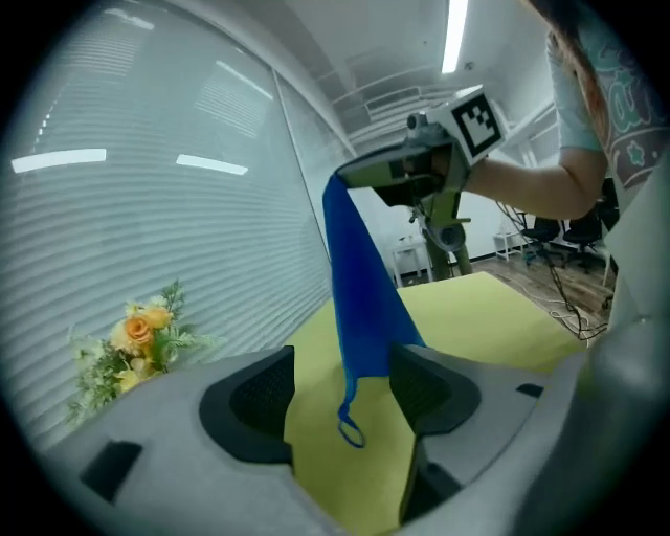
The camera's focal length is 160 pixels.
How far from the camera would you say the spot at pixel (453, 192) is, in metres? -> 0.146 m or so.
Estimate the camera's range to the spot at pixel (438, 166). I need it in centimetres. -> Depth: 13.1 cm.
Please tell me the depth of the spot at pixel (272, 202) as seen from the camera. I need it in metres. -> The depth is 0.503 m.
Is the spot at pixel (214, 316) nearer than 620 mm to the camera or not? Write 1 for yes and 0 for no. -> 1
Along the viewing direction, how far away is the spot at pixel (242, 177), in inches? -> I'd estimate 15.6 in.
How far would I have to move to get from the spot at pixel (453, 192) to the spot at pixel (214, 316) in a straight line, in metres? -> I get 0.458 m.
